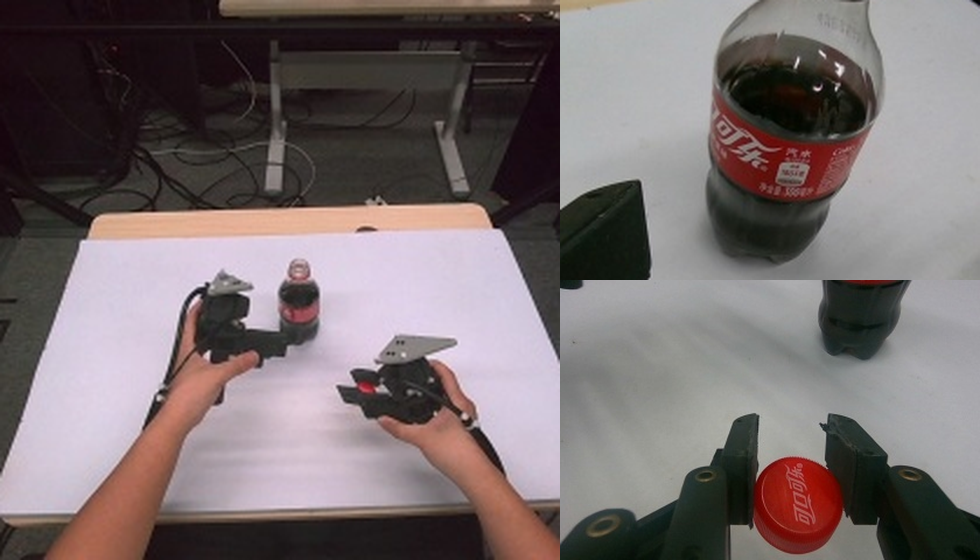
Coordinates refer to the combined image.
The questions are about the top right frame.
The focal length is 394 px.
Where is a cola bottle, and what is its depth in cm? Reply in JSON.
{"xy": [788, 132], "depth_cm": 12.5}
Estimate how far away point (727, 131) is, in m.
0.136
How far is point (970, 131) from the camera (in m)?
0.312
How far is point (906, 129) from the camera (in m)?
0.295
